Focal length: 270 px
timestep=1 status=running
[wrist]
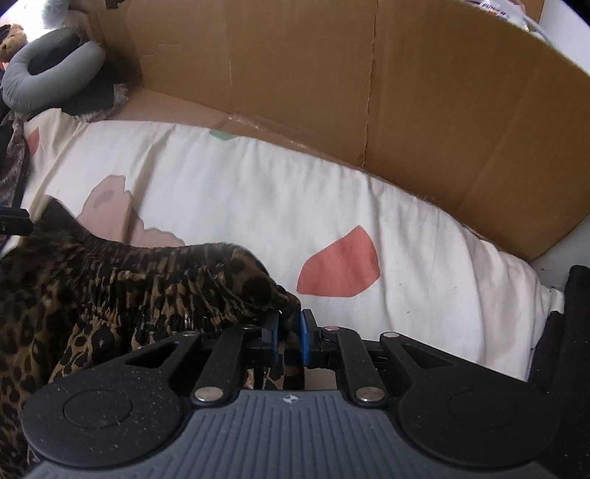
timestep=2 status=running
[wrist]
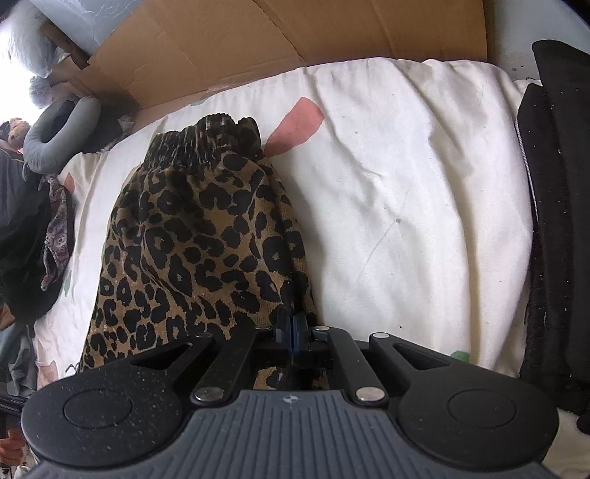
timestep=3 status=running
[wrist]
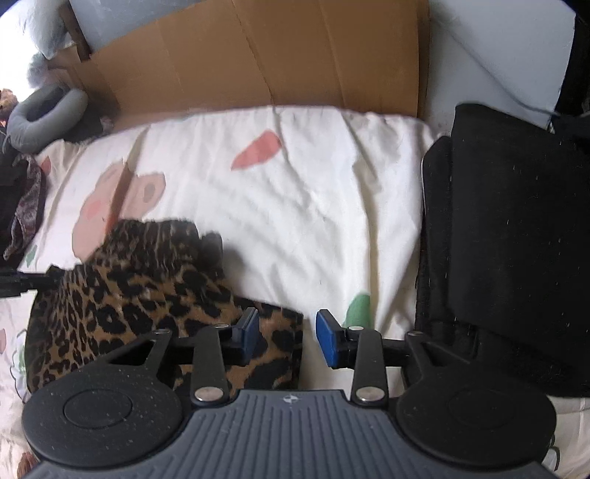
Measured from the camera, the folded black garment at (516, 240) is 17 centimeters away.
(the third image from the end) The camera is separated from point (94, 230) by 24 centimeters.
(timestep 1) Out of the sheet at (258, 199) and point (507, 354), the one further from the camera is the sheet at (258, 199).
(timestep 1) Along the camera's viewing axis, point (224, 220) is 24 centimeters out.
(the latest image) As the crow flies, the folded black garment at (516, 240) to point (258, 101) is 41 centimeters.
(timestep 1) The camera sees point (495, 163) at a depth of 18 centimeters.
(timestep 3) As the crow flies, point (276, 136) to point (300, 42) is 13 centimeters.
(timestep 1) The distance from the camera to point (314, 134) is 29 centimeters.
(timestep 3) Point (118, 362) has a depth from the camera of 7 centimeters.
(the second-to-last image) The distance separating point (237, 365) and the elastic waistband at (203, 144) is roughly 19 centimeters.
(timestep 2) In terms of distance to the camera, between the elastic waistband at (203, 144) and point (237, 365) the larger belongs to the elastic waistband at (203, 144).
